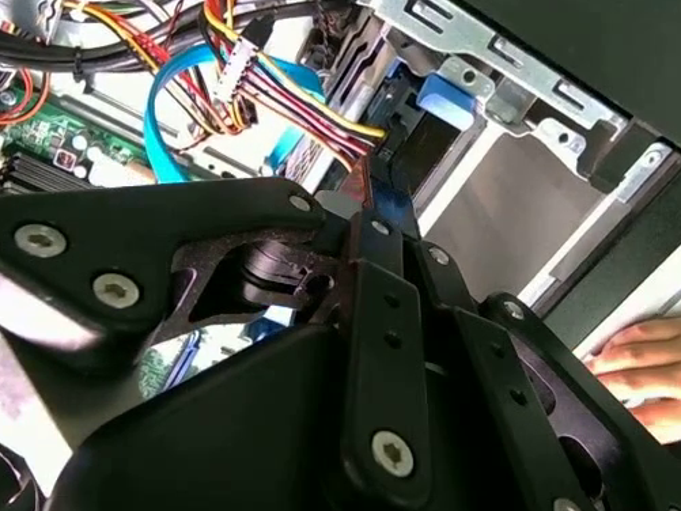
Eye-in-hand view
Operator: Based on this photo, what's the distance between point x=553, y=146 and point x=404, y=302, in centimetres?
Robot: 9.3
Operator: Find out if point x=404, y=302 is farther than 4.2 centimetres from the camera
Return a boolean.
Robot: True
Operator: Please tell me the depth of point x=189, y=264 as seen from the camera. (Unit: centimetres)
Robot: 9.3
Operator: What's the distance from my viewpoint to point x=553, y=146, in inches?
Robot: 6.3
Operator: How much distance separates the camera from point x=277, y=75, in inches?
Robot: 5.7
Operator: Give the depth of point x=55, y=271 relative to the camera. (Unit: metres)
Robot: 0.069
